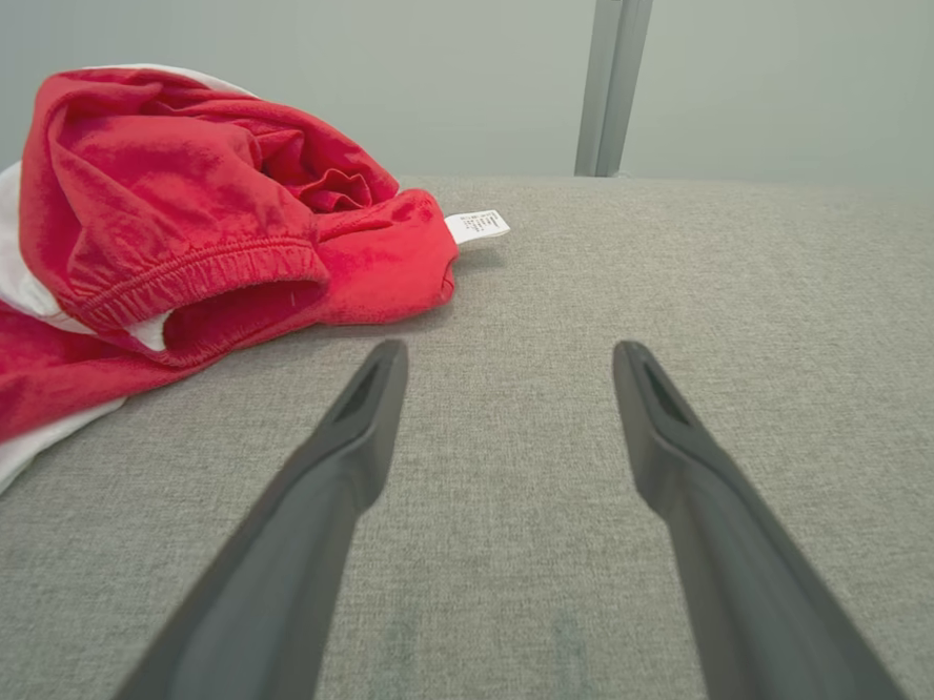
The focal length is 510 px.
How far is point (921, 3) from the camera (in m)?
0.629
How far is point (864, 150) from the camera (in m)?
0.750
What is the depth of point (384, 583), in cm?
16.0
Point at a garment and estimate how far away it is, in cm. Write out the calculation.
Position in the image: (129, 272)
Opposite edges: (39, 87), (171, 382)
Size in pixels = √((171 - 39)² + (382 - 87)²) = 323 px
True size ≈ 12.0 cm
Distance = focal length · true size / size in pixels = 510 · 12.0 / 323 = 18.9 cm
